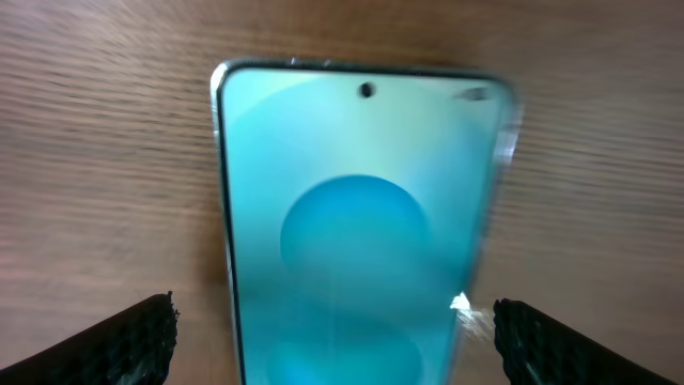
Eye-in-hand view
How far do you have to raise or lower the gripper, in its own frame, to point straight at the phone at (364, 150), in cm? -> It's 4.3 centimetres up in the gripper's frame.
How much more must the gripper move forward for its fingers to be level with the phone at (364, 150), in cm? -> About 1.3 centimetres along the axis.
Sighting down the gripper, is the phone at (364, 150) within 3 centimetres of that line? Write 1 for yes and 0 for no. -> 0
